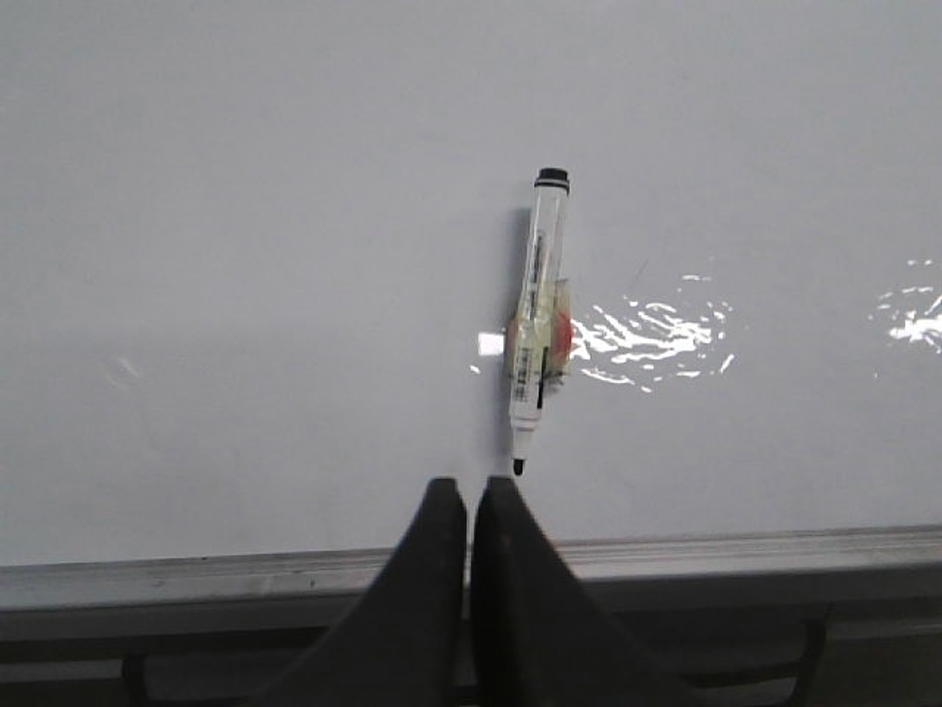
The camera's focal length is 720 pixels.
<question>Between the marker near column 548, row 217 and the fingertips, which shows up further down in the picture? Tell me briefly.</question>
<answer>The fingertips are further down in the picture.</answer>
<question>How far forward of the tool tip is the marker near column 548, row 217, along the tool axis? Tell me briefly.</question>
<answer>8.5 inches ahead.</answer>
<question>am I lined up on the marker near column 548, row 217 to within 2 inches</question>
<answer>yep</answer>
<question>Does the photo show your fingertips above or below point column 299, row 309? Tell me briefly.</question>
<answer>The fingertips appear below point column 299, row 309 in the photo.</answer>
